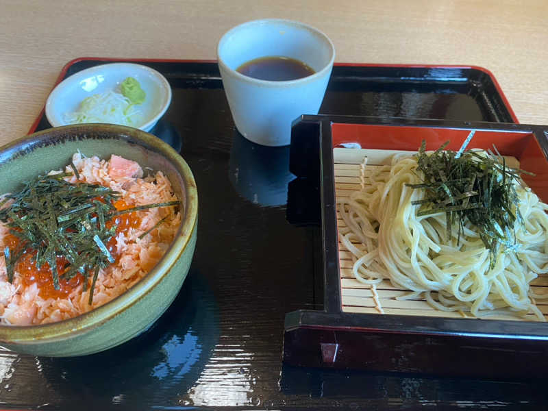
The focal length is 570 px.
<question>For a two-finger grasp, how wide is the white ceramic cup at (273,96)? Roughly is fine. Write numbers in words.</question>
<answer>Seventy-five millimetres.</answer>
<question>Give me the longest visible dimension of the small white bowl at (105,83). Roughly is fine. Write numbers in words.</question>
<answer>Eighty-nine millimetres.</answer>
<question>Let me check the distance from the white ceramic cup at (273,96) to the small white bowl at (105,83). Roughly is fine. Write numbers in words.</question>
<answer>One hundred forty-five millimetres.</answer>
